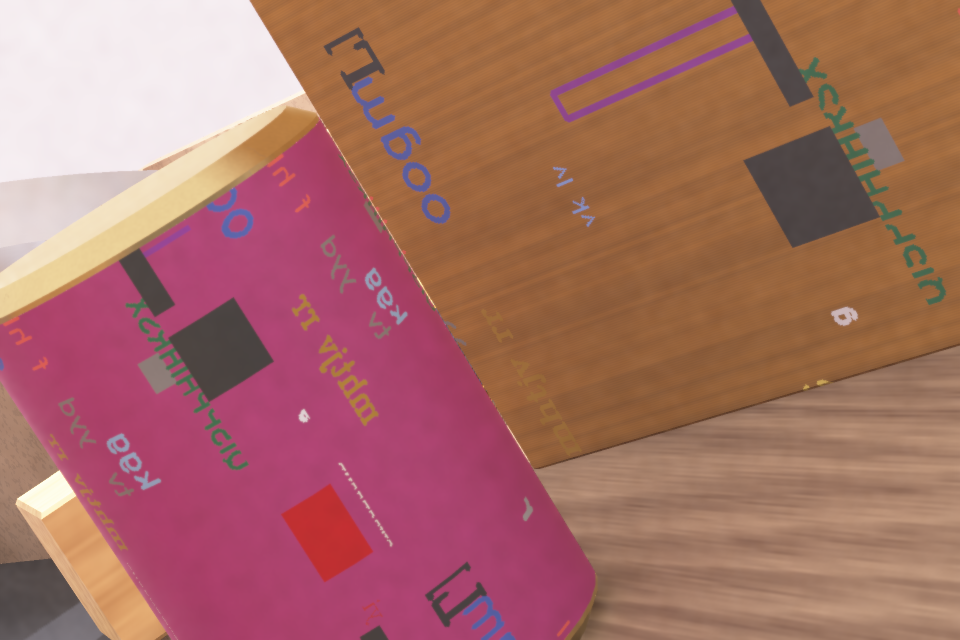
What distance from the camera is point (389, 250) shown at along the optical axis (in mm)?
378

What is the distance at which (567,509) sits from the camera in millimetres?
459

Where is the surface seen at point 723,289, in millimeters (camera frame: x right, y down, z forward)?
(51, -6, 441)

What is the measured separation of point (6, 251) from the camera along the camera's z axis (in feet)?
2.872

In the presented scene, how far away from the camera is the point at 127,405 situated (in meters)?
0.354

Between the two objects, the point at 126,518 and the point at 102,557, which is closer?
the point at 126,518

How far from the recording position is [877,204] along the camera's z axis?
1.349ft

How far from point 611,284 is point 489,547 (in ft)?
0.337

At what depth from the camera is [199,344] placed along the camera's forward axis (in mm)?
350

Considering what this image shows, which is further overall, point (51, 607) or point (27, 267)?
point (51, 607)

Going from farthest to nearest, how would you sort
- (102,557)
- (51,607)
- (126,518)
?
(51,607) > (102,557) > (126,518)

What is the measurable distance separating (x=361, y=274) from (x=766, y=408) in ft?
0.390

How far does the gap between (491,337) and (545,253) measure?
1.20 inches

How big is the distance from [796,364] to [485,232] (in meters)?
0.076

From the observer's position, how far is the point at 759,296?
437 millimetres

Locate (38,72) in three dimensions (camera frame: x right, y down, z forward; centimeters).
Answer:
(-69.9, -39.2, 333.3)

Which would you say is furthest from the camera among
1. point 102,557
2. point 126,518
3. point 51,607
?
point 51,607

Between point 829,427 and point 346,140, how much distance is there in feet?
0.433

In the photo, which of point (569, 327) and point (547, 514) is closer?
point (547, 514)

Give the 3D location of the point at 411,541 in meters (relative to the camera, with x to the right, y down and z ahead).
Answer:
(-0.012, 0.038, 0.362)

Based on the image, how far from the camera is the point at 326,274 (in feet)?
1.180

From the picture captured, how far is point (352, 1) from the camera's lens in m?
0.457

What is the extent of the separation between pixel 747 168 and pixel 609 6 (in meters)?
0.043
